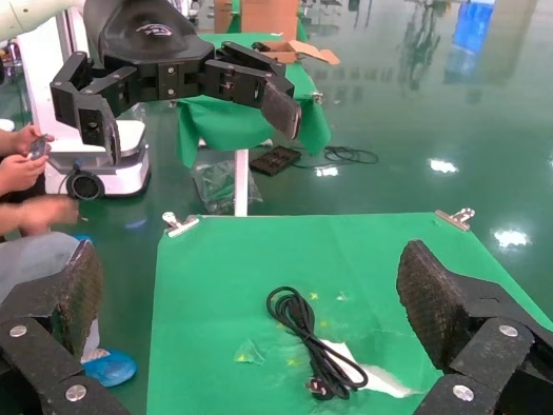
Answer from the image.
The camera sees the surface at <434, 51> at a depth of 4.28m.
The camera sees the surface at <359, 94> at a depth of 3.46m.
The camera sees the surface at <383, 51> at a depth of 4.25m.
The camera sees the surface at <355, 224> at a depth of 0.92m.
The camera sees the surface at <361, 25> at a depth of 4.85m.
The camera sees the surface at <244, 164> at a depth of 1.96m.
